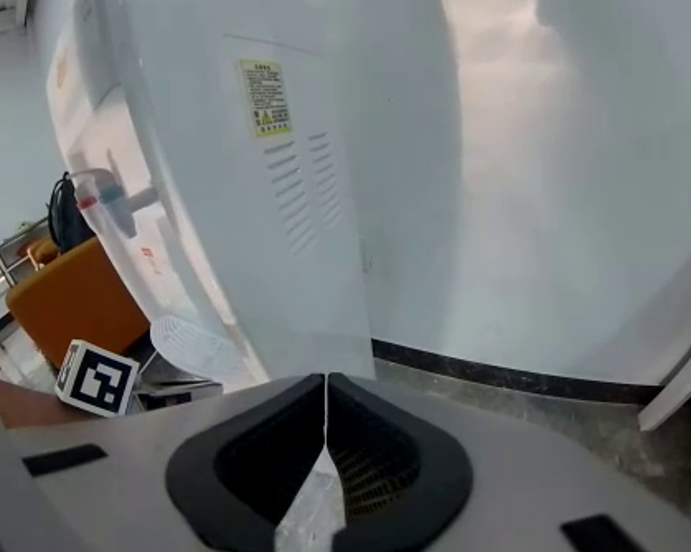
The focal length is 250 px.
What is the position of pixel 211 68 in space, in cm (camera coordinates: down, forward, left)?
(-14.2, 12.4, 9.1)

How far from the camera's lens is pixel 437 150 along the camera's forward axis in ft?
1.168

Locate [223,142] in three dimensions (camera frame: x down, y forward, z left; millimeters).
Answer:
(-95, 151, 87)

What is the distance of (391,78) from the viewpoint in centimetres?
31.4

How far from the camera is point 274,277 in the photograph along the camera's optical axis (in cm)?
22.9

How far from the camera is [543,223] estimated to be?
0.351m

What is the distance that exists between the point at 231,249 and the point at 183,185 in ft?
0.199

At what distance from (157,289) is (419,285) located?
1.602 feet

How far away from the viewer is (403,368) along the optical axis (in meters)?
0.679

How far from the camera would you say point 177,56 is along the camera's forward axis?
10.0 cm

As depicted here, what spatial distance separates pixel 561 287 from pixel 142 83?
62.5cm

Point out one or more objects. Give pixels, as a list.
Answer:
- wall [594, 89]

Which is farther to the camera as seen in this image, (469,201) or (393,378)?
(393,378)

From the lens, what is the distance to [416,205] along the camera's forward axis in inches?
16.68

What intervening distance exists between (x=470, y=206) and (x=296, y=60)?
1.113 feet

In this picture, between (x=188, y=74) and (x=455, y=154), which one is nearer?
(x=188, y=74)

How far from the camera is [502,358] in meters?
0.551
